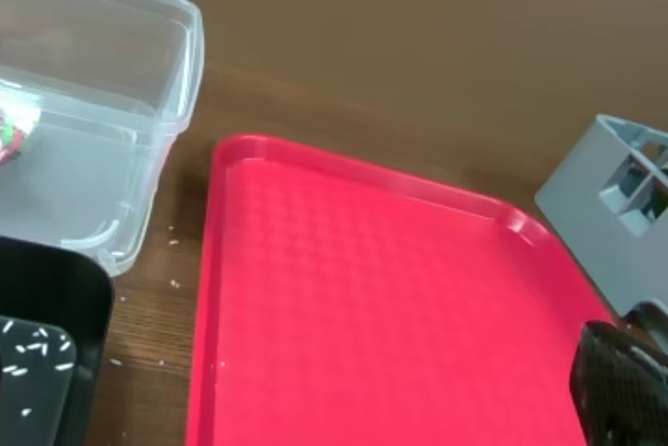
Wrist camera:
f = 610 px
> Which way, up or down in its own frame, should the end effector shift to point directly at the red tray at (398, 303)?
Move the gripper down.
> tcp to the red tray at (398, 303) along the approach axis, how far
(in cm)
Still 23.1 cm.
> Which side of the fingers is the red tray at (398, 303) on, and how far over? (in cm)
7.2 cm right, more or less.
